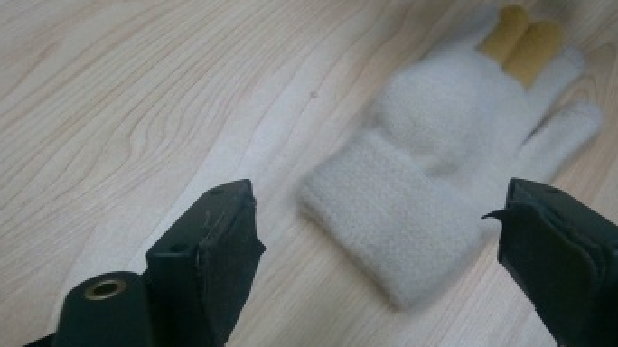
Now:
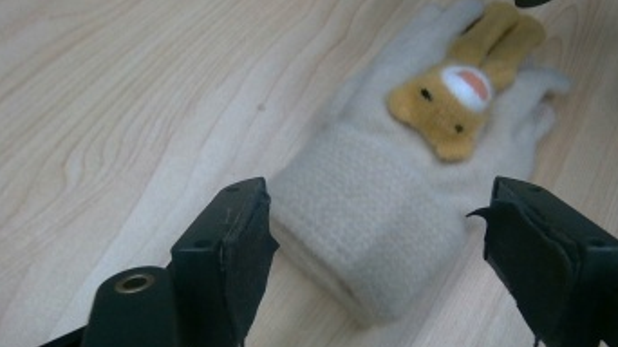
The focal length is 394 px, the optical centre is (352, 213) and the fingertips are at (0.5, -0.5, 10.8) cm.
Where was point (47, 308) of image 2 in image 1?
[109, 265]
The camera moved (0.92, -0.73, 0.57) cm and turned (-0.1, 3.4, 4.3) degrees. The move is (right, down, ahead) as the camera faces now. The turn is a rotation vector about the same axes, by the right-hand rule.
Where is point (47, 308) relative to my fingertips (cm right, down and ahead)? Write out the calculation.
Same point in image 1: (109, 265)
Lens distortion: small
Corrected for the turn = (109, 265) rotated by (0.1, -3.4, -4.3) degrees = (80, 286)
Parallax in x = 80 - 47 = 33 px
Pixels from centre = 80 - 352 = -272 px
Depth = (focal length × move right - pixels from centre × move ahead) / parallax = (394 × 0.92 - (-272) × 0.57) / 33 = (362.48 - (-155.04)) / 33 = 517.52 / 33 = 15.7 cm
Right of the camera = (x - centre x) × depth / focal length = (47 - 352) × 15.7 / 394 = -12.2 cm
Down from the camera = (y - centre y) × depth / focal length = (308 - 213) × 15.7 / 394 = 3.8 cm
From the fingertips = (right, down, depth) - fingertips = (-12.2, 3.8, 15.7) - (0.5, -0.5, 10.8) = (-12.7, 4.3, 4.9) cm
Would the fingertips close on that exact spot? no
